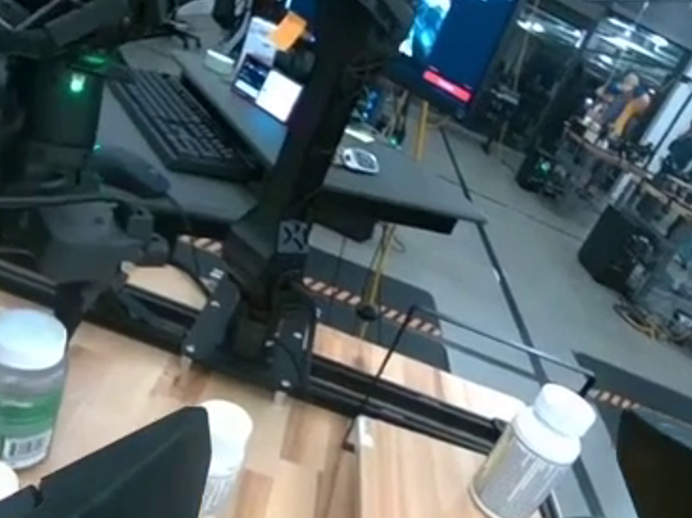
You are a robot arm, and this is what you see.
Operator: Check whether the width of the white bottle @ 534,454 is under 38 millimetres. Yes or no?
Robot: no
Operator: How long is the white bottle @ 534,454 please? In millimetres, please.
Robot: around 142 millimetres
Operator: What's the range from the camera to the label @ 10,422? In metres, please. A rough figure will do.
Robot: around 0.43 metres
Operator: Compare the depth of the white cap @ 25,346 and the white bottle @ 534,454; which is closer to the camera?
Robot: the white cap
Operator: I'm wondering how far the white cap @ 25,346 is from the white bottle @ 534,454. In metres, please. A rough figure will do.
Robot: around 0.41 metres
